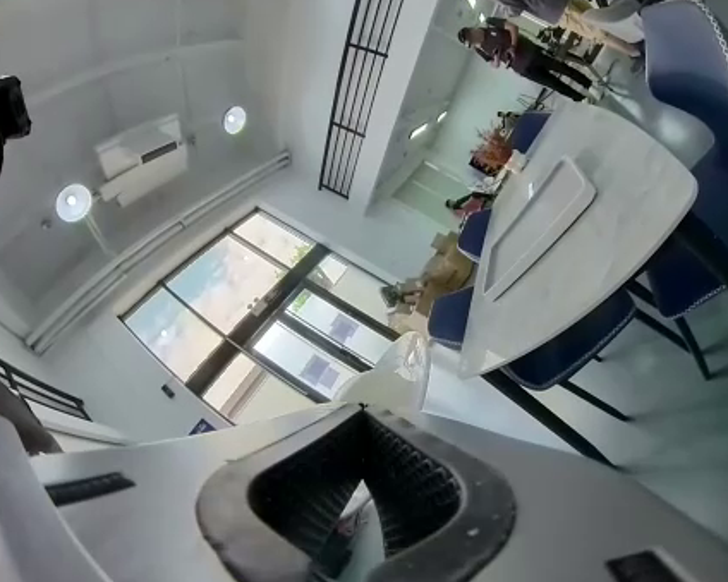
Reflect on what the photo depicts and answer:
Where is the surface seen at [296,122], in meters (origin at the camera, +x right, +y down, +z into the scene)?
(-1.362, -3.361, 4.555)

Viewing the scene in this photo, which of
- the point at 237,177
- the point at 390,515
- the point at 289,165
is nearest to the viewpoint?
the point at 390,515

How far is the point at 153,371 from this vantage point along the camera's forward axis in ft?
9.45

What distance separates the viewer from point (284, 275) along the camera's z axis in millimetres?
4407

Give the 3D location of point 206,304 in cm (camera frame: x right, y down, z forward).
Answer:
(-249.4, 23.4, 377.8)

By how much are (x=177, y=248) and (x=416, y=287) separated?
4.06 meters

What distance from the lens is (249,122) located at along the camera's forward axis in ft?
14.95

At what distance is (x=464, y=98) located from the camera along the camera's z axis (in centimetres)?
509.9

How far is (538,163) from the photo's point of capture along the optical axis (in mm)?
809

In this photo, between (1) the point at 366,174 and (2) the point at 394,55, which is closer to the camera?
(2) the point at 394,55

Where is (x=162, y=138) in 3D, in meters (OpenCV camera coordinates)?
(-2.976, -2.222, 2.905)

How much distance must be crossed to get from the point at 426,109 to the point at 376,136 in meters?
1.61

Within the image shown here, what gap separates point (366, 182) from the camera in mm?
5028

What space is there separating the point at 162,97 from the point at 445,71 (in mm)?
5150

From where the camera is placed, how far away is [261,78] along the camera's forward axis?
3.95 m

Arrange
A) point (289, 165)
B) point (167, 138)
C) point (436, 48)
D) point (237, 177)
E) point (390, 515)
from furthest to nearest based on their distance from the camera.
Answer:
point (289, 165) > point (237, 177) > point (436, 48) > point (167, 138) > point (390, 515)

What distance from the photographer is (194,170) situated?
4.16 meters

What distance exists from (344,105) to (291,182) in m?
2.04

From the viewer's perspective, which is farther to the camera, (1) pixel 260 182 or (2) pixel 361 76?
(1) pixel 260 182

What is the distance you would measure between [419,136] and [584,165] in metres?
6.09

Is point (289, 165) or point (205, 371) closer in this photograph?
point (205, 371)

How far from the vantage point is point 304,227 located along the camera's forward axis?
4.81 m

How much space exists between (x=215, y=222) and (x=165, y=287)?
1461 mm
